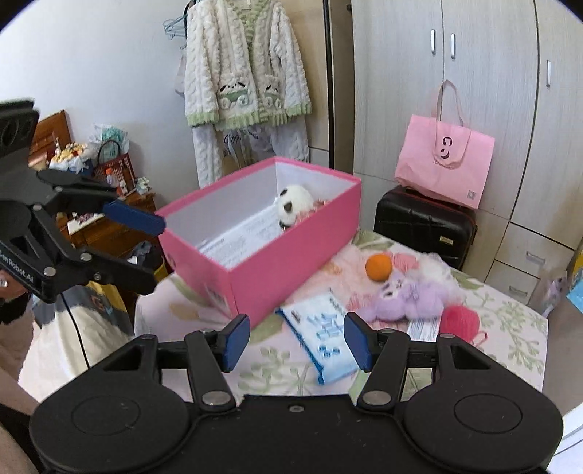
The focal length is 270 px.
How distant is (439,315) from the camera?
28.3 centimetres

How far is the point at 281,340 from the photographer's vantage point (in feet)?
1.08

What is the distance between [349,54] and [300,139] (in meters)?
0.51

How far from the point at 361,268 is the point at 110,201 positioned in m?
0.36

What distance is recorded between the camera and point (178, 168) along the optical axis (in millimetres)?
1521

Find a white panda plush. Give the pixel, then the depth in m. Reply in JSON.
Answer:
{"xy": [293, 204], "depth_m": 0.474}

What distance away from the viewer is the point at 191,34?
2.349ft

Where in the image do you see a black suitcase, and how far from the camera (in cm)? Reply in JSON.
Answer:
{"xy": [425, 226], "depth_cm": 82.2}

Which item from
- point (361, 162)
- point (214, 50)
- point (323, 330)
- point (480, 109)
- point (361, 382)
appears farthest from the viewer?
point (361, 162)

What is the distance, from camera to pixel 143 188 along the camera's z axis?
1113 mm

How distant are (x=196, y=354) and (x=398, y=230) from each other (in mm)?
913

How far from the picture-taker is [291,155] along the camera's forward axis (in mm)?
1307

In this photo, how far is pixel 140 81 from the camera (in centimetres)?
107.4

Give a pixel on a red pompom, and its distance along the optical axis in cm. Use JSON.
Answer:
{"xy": [460, 321], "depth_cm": 28.5}

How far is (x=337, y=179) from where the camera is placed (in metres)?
0.46

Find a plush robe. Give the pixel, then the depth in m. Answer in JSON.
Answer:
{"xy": [244, 73], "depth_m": 0.880}

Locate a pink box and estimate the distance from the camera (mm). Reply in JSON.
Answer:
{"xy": [292, 270], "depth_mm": 368}

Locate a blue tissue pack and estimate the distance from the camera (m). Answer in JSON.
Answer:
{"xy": [321, 339], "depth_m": 0.302}

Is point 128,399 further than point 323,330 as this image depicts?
No

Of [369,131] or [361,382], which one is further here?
[369,131]

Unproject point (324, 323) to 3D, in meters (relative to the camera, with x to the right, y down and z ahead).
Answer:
(0.035, 0.079, 0.323)

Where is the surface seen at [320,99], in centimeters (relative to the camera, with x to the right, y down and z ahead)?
(12.0, -75.0, 113.2)

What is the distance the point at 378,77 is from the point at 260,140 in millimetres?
809
